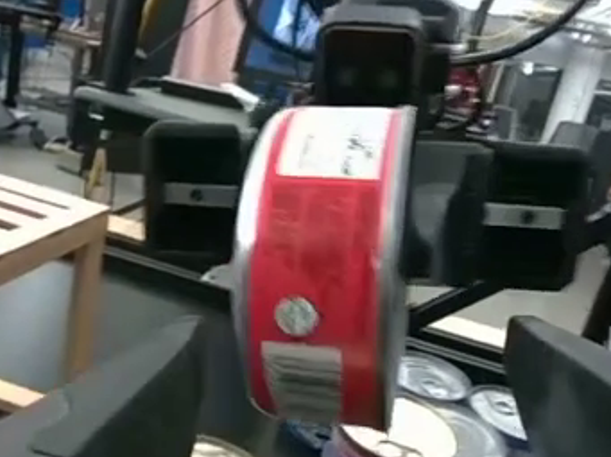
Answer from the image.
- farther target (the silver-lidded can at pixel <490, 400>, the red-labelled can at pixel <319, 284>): silver-lidded can
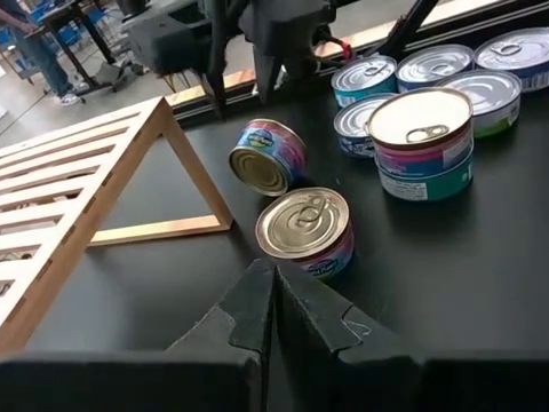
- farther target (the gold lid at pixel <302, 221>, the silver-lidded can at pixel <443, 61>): silver-lidded can
